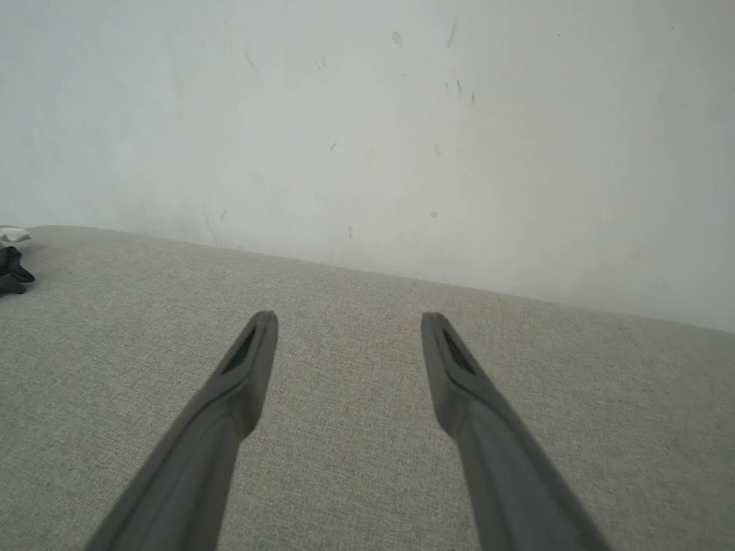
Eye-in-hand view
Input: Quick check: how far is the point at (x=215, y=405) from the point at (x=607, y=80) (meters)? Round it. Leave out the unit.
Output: 0.50
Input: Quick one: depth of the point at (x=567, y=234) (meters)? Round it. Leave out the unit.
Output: 0.50
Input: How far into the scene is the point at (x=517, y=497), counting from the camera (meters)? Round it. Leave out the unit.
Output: 0.06
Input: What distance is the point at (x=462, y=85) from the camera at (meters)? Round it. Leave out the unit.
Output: 0.45
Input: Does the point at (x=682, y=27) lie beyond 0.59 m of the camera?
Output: No.
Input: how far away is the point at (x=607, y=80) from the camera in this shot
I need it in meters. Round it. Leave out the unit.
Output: 0.41
